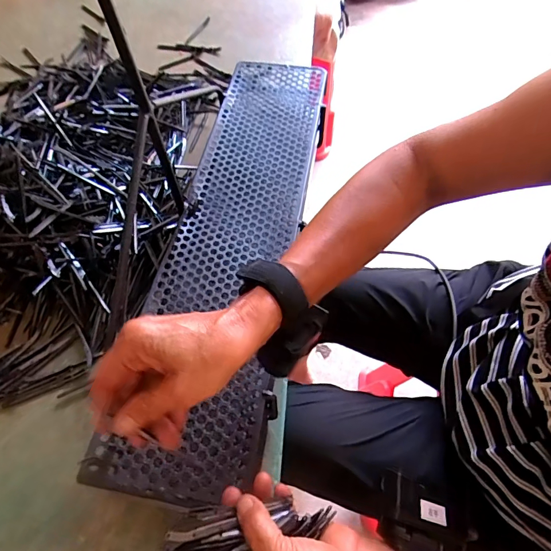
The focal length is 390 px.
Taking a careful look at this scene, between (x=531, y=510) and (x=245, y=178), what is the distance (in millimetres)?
462

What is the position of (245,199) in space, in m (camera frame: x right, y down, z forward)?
(-0.037, -0.094, 0.481)

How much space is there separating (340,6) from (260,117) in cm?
67.5

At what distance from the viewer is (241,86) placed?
583 millimetres

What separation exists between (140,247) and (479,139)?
39.3cm

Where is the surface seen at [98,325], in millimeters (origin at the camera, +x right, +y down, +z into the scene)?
(-215, 60, 474)

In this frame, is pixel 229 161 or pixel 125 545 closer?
pixel 125 545

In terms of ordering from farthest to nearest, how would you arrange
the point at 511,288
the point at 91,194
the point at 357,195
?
the point at 91,194, the point at 511,288, the point at 357,195

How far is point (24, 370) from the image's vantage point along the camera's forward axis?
1.475 feet

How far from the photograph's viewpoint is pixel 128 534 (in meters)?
0.38

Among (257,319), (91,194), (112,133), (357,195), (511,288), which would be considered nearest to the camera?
(257,319)

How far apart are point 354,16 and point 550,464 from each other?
69.70 inches

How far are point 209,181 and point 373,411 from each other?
0.36 metres

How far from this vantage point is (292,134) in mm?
531

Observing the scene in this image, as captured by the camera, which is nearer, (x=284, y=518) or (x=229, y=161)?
(x=284, y=518)

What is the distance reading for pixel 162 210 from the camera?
1.800 feet

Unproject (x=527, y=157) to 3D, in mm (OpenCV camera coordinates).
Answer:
(178, -83, 275)

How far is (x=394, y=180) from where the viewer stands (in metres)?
0.32

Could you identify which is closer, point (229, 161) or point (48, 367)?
point (48, 367)

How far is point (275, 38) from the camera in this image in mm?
752

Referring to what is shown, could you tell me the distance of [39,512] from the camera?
0.39 meters

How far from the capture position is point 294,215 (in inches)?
18.12

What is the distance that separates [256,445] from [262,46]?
0.70 m
